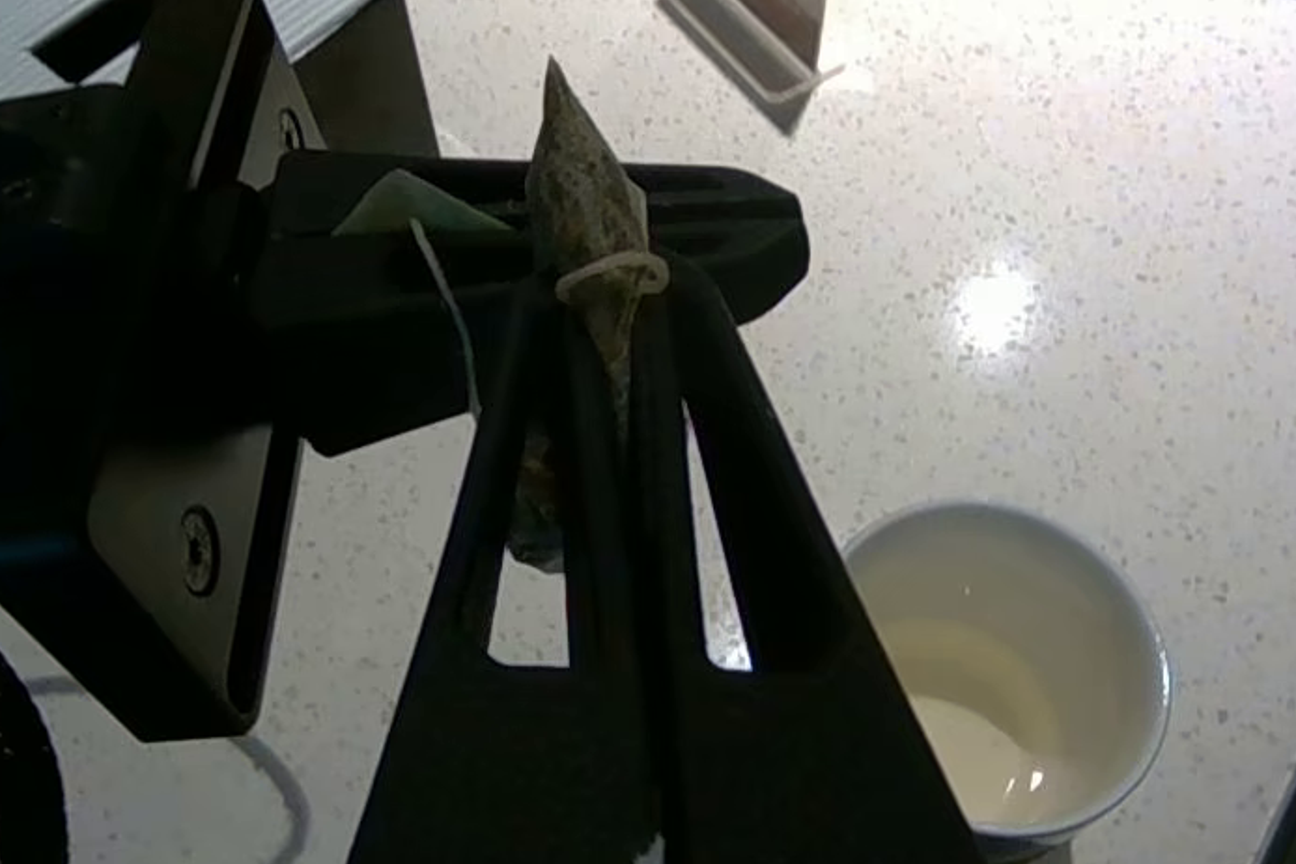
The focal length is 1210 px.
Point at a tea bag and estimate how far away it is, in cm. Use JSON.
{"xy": [589, 213], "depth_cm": 13.6}
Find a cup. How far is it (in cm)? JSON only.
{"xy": [1003, 611], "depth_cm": 32.4}
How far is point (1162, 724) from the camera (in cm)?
28.9
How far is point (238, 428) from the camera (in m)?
0.17
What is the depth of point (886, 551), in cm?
33.5
